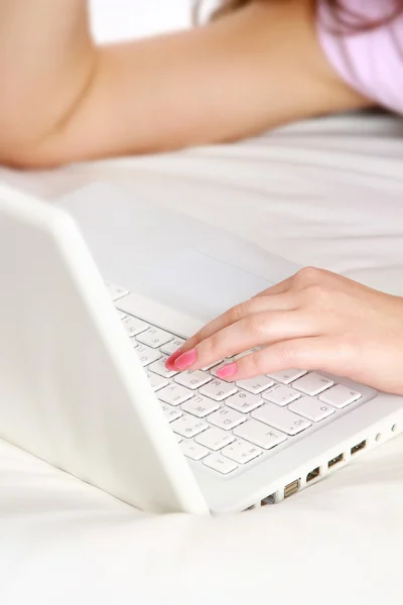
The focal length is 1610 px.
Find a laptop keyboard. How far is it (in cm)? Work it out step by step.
Pixel: (238, 404)
Opposite edges: (147, 376), (334, 418)
Apparent span = sqrt((334 - 147)**2 + (418 - 376)**2) = 192 px
True span ~ 9.6 cm
Depth = focal length * true span / apparent span = 1610 * 9.6 / 192 = 80.5 cm
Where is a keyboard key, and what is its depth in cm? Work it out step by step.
Pixel: (281, 418)
Opposite edges: (255, 409), (308, 428)
Apparent span = sqrt((308 - 255)**2 + (428 - 409)**2) = 56 px
True span ~ 2.8 cm
Depth = focal length * true span / apparent span = 1610 * 2.8 / 56 = 80.5 cm
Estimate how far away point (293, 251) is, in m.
0.982
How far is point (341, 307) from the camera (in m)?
0.827
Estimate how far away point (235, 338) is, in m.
0.808
